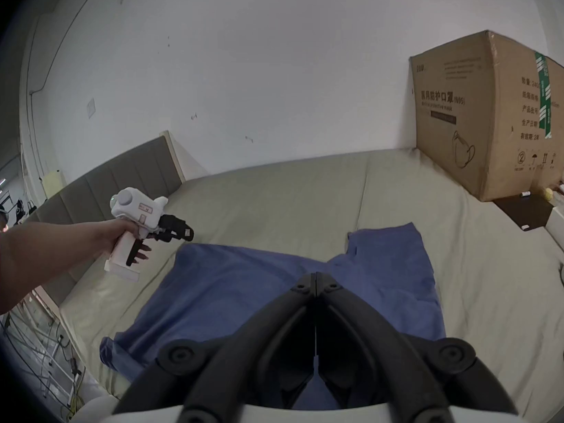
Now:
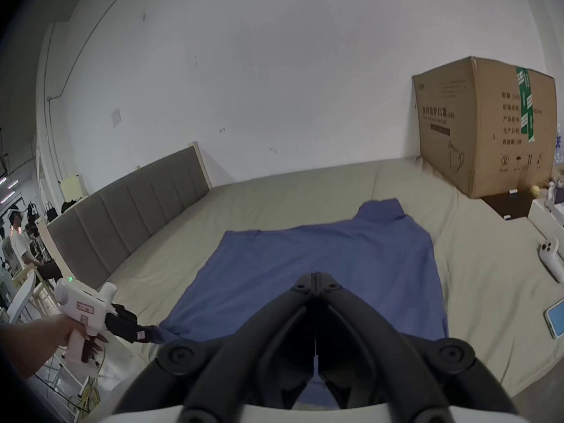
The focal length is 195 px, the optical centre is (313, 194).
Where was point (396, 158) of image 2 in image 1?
[389, 149]
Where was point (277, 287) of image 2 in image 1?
[233, 324]
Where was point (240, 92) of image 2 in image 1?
[214, 73]
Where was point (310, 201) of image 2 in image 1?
[286, 200]
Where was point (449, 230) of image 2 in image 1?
[462, 245]
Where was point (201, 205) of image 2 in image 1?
[169, 202]
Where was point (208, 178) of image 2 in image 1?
[181, 170]
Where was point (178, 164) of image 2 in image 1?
[146, 156]
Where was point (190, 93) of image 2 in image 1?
[162, 78]
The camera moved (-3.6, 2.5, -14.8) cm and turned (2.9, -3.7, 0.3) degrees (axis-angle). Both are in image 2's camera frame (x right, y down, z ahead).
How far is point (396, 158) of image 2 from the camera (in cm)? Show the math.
Match in image 1: (389, 149)
Lens distortion: too large to triangulate
Depth ≈ 111.6 cm
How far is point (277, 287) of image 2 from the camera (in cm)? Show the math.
Match in image 1: (233, 324)
Lens distortion: too large to triangulate
Depth ≈ 41.5 cm
